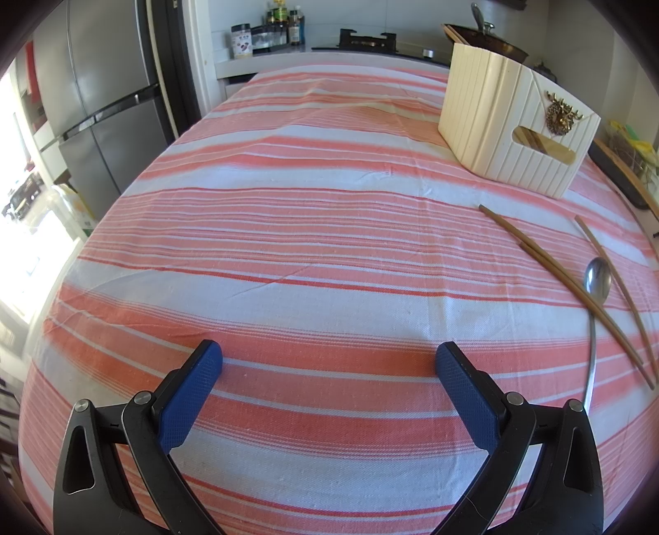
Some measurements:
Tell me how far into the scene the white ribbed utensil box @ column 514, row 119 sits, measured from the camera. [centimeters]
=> 14.4 cm
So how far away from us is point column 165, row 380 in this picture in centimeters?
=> 7.3 cm
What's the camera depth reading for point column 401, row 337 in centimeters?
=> 11.3 cm
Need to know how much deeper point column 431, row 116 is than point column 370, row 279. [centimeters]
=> 15.4 cm
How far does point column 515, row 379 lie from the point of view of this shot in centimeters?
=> 9.6 cm
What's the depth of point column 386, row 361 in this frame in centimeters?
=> 10.6 cm
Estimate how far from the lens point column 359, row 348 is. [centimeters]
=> 11.0 cm
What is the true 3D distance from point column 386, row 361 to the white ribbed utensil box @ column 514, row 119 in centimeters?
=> 22.1 cm
